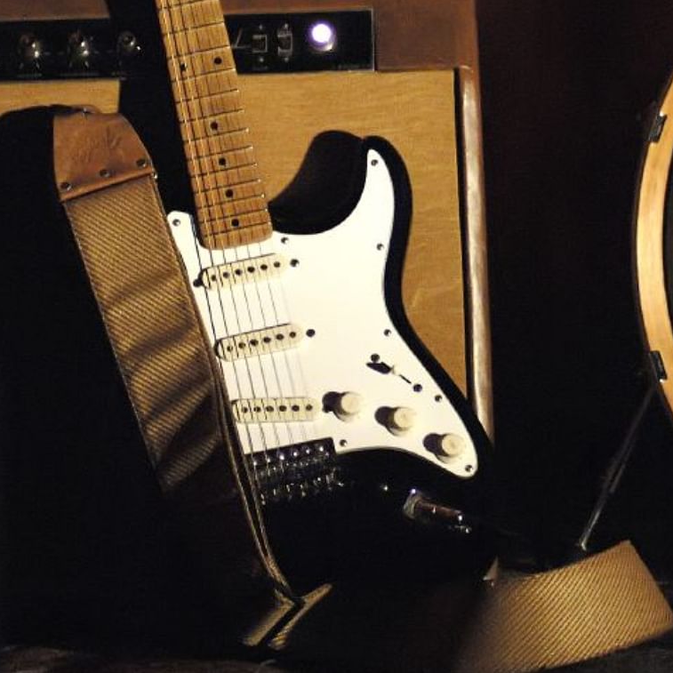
real distance the guitar bridge @ (296, 471) to the drum hardware rod @ (613, 471): 0.3 m.
